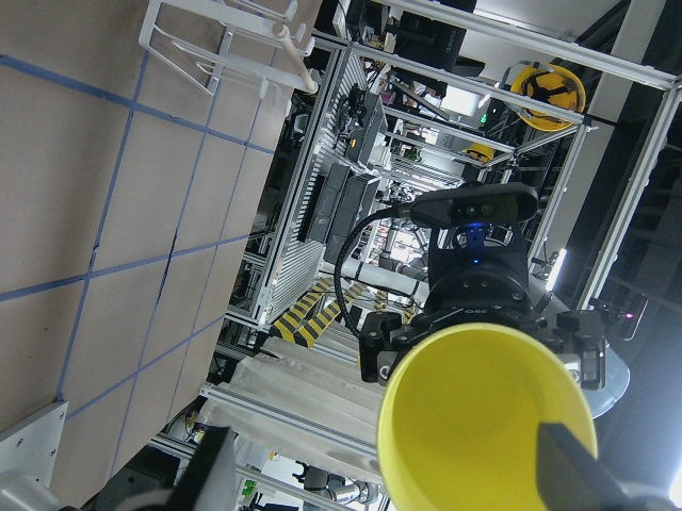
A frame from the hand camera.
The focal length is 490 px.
From the camera's point of view, is the spot at (189, 76) more than 50 in away? Reply YES or NO.
NO.
From the camera's point of view, is the spot at (409, 366) more than 5 in away? Reply YES or NO.
YES.
the depth at the spot at (572, 457)?
4.8 in.
What's the distance from my viewpoint to the spot at (408, 467)?
8.7 in.
What is the depth value of the spot at (383, 313)?
12.8 in.
How far back from the spot at (107, 110) is the spot at (428, 63) along the optical axis?
63.2 in.
